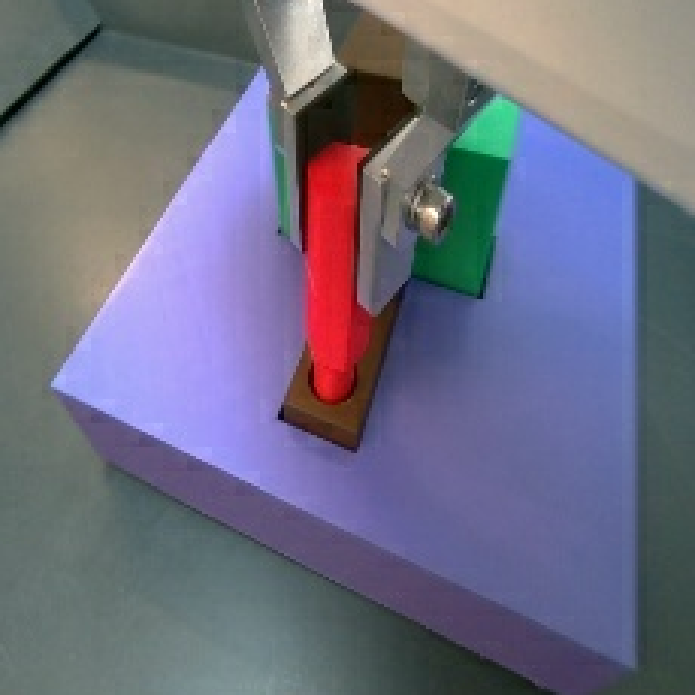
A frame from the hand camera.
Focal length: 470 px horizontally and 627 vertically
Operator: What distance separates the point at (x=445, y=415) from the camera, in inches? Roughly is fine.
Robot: Approx. 7 inches
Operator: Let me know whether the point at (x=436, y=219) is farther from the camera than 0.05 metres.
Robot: Yes
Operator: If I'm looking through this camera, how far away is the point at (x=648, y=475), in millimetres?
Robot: Approx. 236 millimetres
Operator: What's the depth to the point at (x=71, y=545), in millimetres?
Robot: Approx. 218 millimetres
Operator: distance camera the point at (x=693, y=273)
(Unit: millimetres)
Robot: Approx. 299 millimetres
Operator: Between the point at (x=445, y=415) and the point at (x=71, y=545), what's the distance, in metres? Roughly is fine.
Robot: Approx. 0.18 metres
